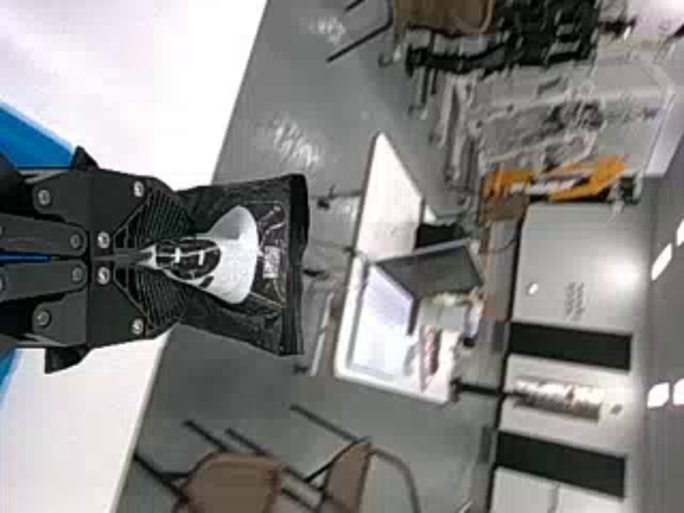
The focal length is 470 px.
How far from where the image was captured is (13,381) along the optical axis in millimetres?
355

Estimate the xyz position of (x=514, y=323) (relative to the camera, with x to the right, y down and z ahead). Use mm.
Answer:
(3118, 1222, 8419)

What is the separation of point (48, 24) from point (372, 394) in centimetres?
307.3

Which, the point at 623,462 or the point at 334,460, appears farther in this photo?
the point at 623,462

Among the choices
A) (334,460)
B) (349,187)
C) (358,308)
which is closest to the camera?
(358,308)

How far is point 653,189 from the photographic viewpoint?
7.767m

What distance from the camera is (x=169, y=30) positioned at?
466 mm

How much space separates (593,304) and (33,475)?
872.6cm

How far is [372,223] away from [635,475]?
26.669 feet

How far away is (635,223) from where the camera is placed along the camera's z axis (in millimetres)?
7692

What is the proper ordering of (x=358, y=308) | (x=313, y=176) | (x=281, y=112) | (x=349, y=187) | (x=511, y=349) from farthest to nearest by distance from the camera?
(x=511, y=349) > (x=349, y=187) > (x=313, y=176) > (x=281, y=112) > (x=358, y=308)

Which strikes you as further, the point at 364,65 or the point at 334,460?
the point at 364,65

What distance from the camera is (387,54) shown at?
112.44 inches

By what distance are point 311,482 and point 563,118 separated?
373.9 centimetres

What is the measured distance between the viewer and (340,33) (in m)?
2.393

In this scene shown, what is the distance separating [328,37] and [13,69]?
2.160m

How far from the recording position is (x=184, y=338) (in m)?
1.541

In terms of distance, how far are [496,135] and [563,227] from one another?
383.5cm

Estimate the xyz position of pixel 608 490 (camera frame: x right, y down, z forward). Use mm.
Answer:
(4101, 3614, 7121)

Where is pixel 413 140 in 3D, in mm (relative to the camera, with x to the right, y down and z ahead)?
(550, -898, 3570)

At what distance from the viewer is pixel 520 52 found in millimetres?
2944

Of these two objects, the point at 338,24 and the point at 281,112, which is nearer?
the point at 281,112

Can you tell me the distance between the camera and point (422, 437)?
176.65 inches
